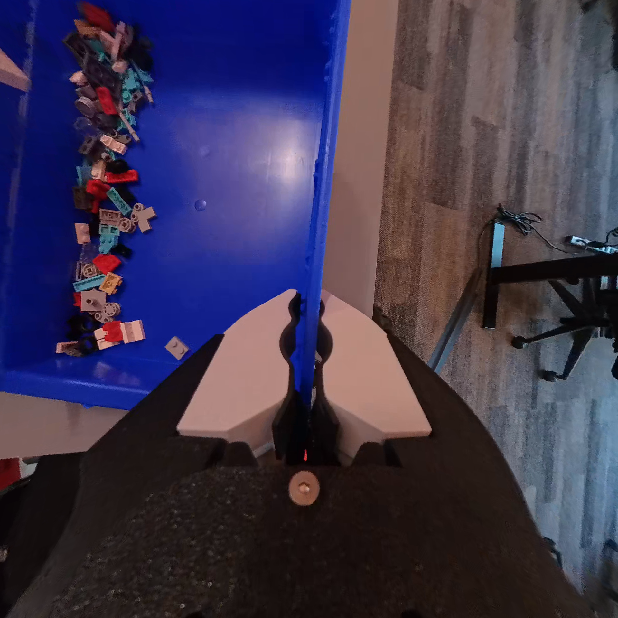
Estimate how far from the lens the bin floor near (x=250, y=167) is.
Answer:
Judging by eye, the bin floor near (x=250, y=167) is 20.4 centimetres from the camera.
How far back from the lens is the spot at pixel (x=528, y=341)?
Answer:
In camera coordinates, the spot at pixel (x=528, y=341) has a depth of 140.3 centimetres.
Quick one: depth of the spot at pixel (x=370, y=394)?
Answer:
The camera depth at the spot at pixel (x=370, y=394) is 7.3 centimetres.
please estimate depth for the spot at pixel (x=466, y=120)
Answer:
Measured from the camera, the spot at pixel (x=466, y=120) is 131.4 centimetres away.
how far away is the spot at pixel (x=589, y=427) from the camera in this shot
Answer:
The distance from the camera to the spot at pixel (x=589, y=427) is 174.4 centimetres.
